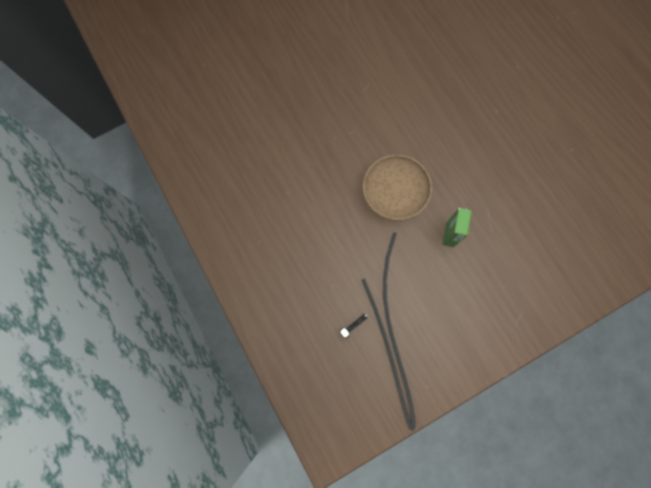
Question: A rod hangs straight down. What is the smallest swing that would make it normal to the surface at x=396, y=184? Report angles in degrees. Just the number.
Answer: 0

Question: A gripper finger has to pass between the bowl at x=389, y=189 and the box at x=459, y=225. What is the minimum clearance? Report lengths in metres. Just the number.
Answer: 0.03

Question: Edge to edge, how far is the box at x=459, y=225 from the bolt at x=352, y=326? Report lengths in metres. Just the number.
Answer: 0.13

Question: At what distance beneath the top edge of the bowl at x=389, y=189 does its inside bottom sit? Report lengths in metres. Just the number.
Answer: 0.02

